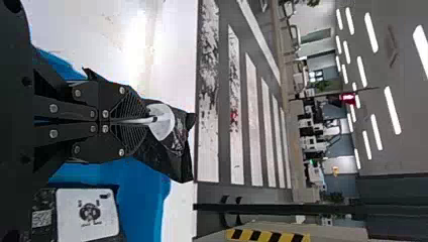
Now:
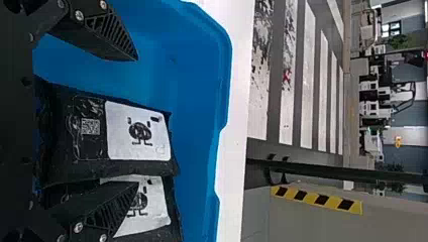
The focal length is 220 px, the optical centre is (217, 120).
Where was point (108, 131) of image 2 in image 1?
[59, 219]
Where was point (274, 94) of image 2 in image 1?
[223, 136]
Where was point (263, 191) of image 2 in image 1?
[218, 236]
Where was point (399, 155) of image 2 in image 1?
[338, 183]
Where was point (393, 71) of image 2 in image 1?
[322, 109]
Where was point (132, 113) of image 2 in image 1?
[83, 195]
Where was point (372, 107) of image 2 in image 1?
[311, 141]
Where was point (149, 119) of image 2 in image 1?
[98, 197]
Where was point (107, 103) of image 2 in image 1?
[58, 191]
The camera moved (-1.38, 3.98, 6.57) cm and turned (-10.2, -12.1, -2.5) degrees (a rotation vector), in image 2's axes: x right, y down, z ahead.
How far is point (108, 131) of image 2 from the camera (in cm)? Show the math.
In image 1: (59, 219)
Lens distortion: small
Without the rotation = (59, 219) rotated by (10.2, 12.1, 2.5) degrees = (125, 162)
Disparity in y = 162 - 131 = 31 px
Pixels from centre = 162 - 120 = 42 px
Depth = (focal length · move down - pixels from centre · move ahead) / disparity = (220 · 3.98 - 42 · 6.57) / 31 = (875.6 - 275.94) / 31 = 599.66 / 31 = 19.3 cm
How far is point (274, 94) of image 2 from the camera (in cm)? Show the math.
In image 1: (223, 136)
Lens distortion: small
Without the rotation = (223, 136) rotated by (10.2, 12.1, 2.5) degrees = (271, 98)
Disparity in y = 98 - 94 = 4 px, too small to triangulate
Depth ≈ 236.5 cm
